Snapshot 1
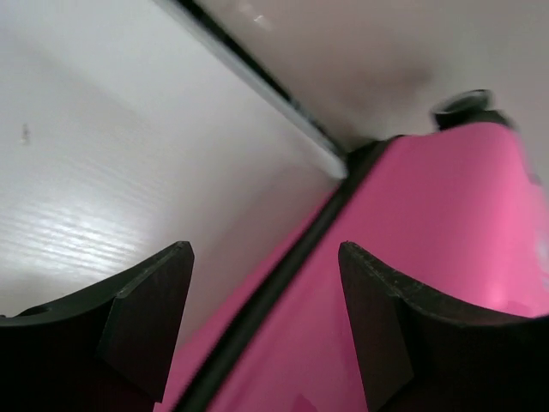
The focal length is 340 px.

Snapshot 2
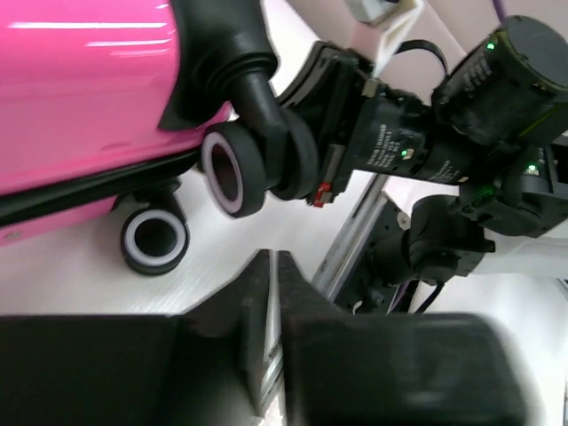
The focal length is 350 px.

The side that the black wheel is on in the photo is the left.
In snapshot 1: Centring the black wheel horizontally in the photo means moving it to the left.
